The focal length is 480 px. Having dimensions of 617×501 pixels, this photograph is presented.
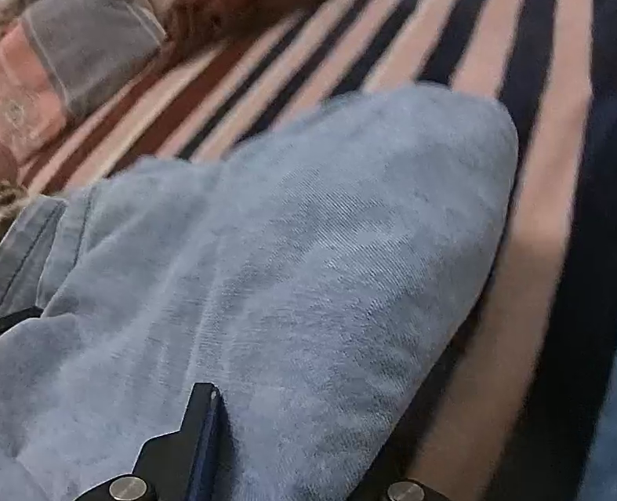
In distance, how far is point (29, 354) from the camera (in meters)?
0.169

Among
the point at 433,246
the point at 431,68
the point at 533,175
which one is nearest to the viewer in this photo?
the point at 433,246

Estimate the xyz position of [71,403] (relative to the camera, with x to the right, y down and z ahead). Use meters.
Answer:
(-0.084, 0.054, 0.151)

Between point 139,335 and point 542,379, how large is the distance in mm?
148

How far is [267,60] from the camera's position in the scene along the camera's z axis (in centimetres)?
48.4

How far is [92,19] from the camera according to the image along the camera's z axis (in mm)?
652

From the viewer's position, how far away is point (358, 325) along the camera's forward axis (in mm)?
97

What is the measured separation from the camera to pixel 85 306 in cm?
18.0

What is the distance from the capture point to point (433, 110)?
0.154m

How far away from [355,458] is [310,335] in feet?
0.092

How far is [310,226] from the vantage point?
0.407 feet

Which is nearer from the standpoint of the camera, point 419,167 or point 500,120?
point 419,167

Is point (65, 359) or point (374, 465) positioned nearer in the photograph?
point (374, 465)

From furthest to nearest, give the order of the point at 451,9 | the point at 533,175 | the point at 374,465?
1. the point at 451,9
2. the point at 533,175
3. the point at 374,465

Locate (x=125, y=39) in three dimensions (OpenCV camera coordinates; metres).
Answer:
(-0.278, -0.335, 0.667)

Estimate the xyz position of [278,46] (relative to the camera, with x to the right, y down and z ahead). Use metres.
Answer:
(-0.029, -0.223, 0.495)

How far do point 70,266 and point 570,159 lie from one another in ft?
0.842

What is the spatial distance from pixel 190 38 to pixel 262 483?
2.025 feet

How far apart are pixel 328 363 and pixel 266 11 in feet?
1.829

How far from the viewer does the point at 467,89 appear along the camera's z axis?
0.296 m

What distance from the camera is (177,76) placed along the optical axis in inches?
22.99

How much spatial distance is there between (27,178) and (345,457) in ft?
2.350

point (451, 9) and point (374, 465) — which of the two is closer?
point (374, 465)
